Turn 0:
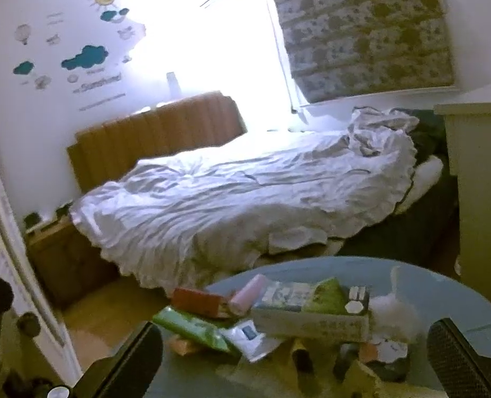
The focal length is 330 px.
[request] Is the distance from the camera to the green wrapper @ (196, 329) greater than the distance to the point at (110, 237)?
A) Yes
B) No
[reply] B
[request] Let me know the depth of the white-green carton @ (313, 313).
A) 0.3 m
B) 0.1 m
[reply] A
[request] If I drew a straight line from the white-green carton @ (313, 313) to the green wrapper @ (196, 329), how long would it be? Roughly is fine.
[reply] 0.2 m.
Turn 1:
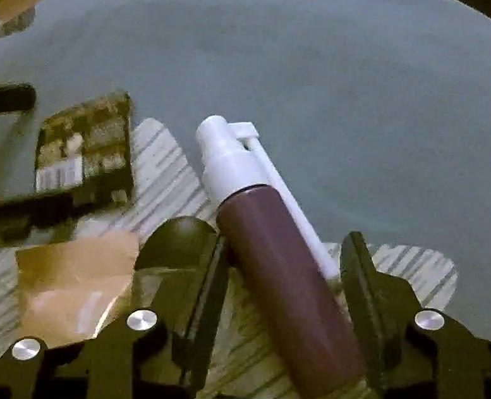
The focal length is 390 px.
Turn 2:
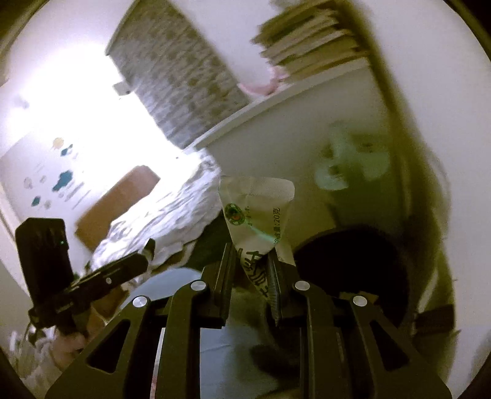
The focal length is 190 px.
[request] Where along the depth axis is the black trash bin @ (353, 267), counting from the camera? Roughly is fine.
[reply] 0.4 m.
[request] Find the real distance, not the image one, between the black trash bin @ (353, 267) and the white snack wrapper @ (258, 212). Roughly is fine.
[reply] 0.4 m.
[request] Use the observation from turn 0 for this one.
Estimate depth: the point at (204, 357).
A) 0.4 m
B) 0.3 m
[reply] A
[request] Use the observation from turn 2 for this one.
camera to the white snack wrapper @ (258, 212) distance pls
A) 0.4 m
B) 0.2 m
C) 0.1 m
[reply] C
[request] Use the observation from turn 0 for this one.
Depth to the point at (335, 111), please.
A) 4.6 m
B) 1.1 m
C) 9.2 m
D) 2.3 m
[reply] D
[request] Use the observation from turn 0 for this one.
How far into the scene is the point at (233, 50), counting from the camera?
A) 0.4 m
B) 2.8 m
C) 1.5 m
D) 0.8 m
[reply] B
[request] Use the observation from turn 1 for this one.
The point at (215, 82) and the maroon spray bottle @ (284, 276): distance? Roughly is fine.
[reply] 0.1 m.
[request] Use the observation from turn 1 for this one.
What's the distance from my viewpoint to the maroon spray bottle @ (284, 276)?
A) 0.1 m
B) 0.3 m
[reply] A
